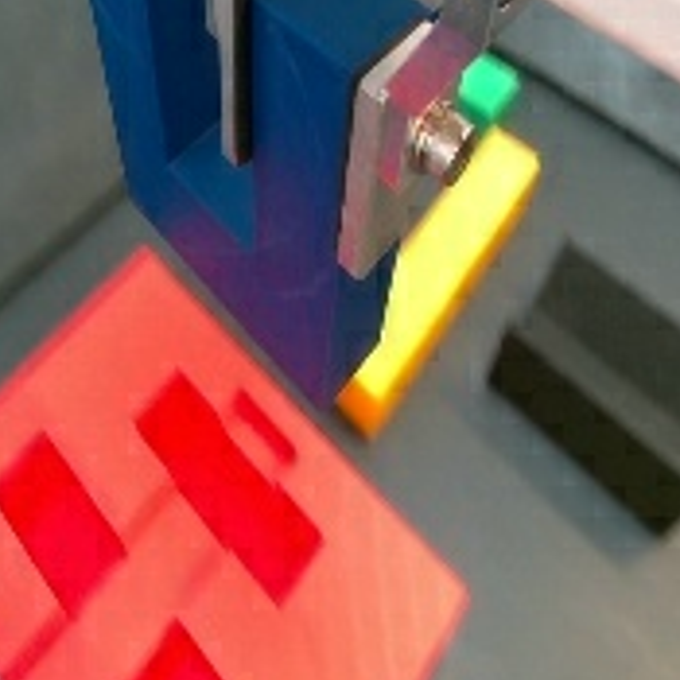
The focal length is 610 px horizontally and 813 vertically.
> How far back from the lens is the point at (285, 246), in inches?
6.8 in
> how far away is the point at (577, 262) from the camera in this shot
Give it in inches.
16.4 in
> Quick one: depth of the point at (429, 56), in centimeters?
12.0 cm
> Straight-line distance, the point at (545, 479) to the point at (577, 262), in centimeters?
11.2 cm
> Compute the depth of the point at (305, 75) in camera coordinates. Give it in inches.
5.3 in
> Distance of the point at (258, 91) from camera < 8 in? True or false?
true
